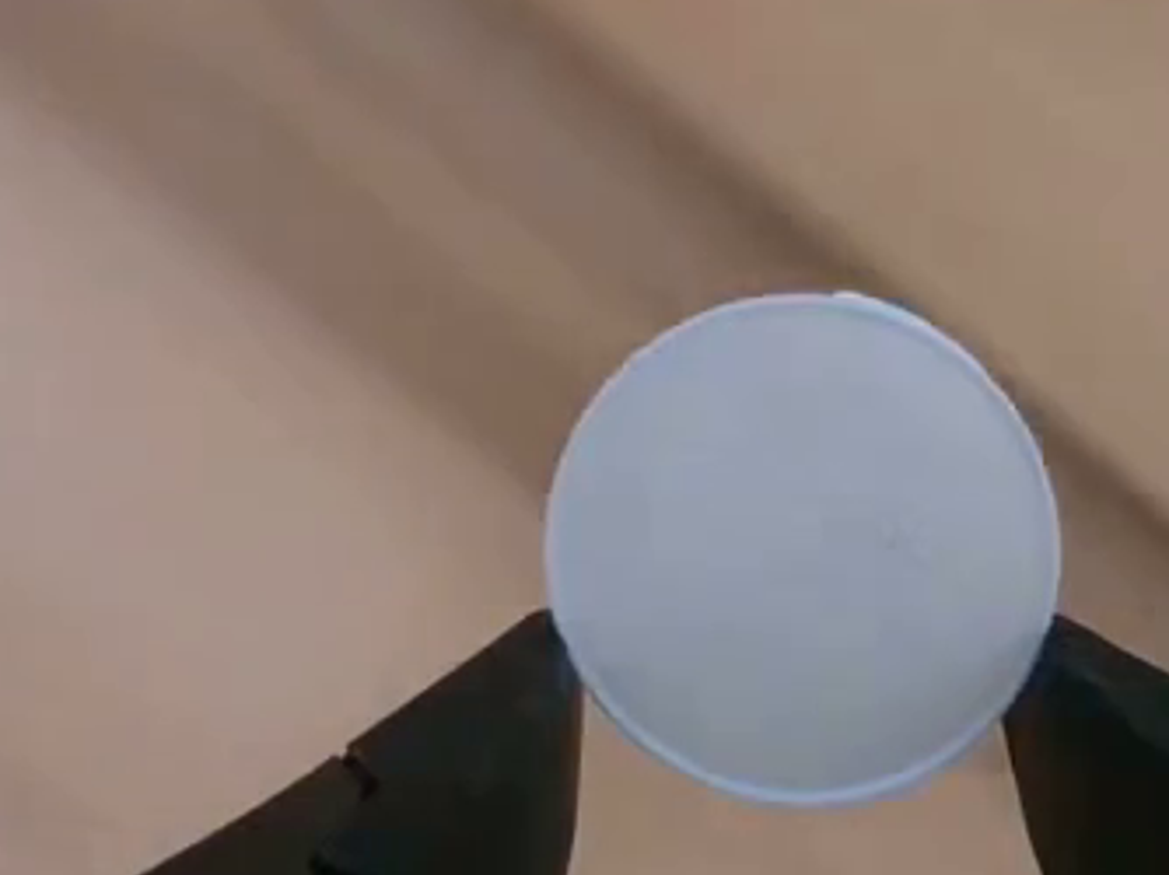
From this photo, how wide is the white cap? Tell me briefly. I'd estimate 1.8 inches.
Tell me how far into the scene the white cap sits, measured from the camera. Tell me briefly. Estimated at 3.9 inches.
